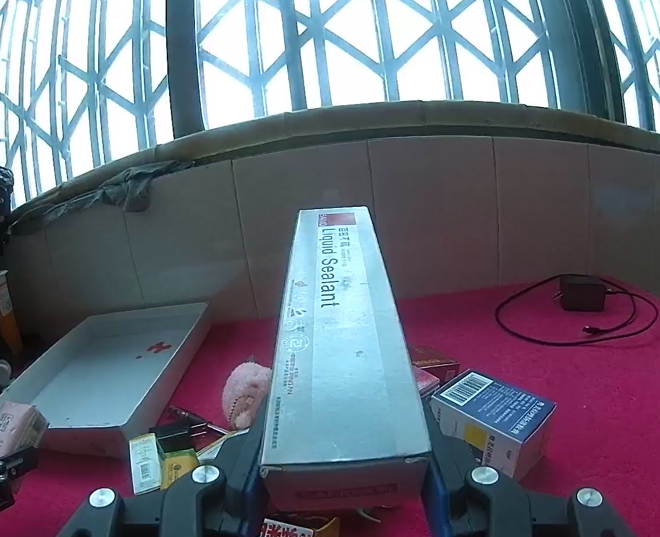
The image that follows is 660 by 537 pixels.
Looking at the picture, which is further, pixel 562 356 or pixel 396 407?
pixel 562 356

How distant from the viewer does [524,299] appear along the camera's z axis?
487mm

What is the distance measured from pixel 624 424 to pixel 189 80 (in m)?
0.796

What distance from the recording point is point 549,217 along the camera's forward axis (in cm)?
52.4

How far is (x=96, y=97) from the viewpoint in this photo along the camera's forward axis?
67.0 centimetres

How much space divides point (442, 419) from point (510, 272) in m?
0.395

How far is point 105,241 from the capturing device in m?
0.530

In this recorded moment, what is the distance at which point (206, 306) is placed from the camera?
0.524 meters

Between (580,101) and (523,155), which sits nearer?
(523,155)

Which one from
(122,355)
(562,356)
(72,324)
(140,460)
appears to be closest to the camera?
(140,460)

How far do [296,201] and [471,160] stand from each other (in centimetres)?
27.1

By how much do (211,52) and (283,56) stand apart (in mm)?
162

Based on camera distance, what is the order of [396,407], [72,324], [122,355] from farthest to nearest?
1. [72,324]
2. [122,355]
3. [396,407]

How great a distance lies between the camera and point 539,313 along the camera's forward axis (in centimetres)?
44.0

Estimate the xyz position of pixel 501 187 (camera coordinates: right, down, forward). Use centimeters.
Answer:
(26.5, -13.4, 51.5)

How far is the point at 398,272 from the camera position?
548mm

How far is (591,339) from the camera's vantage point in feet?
1.138

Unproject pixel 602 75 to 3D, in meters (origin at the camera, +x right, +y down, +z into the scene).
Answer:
(0.588, -0.456, 0.547)

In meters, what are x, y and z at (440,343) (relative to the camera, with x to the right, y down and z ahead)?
(0.130, 0.087, 0.407)

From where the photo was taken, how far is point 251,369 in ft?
0.967

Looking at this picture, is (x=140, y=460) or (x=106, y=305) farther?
(x=106, y=305)

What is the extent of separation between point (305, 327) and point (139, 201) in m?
0.488

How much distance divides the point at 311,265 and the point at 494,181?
462 millimetres
